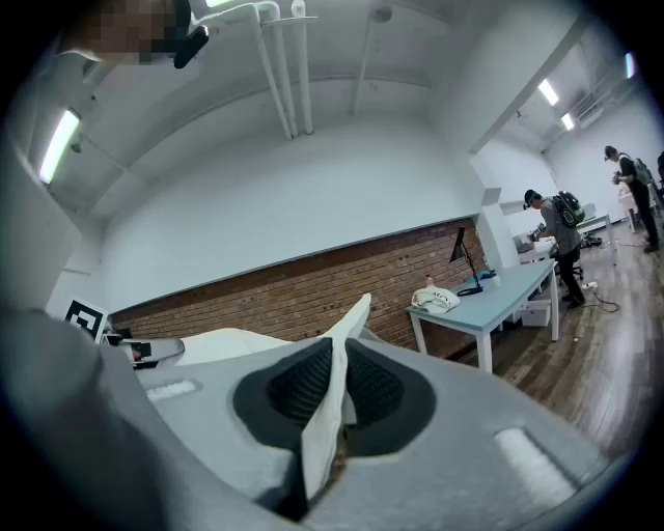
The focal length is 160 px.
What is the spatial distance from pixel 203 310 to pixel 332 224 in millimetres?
1475

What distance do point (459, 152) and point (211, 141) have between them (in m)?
3.156

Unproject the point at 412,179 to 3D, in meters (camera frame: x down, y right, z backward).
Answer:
(-0.840, 0.795, -1.410)

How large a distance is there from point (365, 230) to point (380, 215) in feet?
0.676

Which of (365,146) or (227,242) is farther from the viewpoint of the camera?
(365,146)

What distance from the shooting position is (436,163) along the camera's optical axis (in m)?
1.490

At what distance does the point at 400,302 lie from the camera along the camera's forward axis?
132.6cm

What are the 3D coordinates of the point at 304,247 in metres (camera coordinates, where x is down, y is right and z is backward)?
(-0.114, -0.244, -1.232)

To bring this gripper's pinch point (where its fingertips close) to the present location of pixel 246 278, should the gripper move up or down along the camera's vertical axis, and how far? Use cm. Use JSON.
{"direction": "down", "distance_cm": 10.0}

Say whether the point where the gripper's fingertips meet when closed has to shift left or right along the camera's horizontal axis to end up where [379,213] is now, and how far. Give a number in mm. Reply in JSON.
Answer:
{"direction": "right", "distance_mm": 395}

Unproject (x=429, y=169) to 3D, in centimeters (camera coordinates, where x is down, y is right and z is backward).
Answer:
(-103.5, 105.5, -145.8)

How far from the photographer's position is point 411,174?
1422mm

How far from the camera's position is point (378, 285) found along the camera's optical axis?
1346 millimetres

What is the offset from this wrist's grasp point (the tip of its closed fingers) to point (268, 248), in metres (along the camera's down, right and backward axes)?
(-0.160, -0.538, -1.109)

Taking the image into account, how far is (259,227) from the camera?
124.1 cm

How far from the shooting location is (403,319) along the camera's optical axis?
1.297 m

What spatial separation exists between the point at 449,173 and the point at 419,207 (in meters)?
0.782

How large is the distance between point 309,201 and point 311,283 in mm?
712

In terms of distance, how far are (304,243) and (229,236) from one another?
2.228 feet

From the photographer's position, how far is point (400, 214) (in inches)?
52.27

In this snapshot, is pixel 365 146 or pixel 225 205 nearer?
pixel 225 205

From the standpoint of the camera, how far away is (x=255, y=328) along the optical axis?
1227 mm

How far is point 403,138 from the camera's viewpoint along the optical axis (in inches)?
60.26

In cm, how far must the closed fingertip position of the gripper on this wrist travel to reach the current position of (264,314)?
136.3

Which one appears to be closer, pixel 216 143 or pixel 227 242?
pixel 227 242
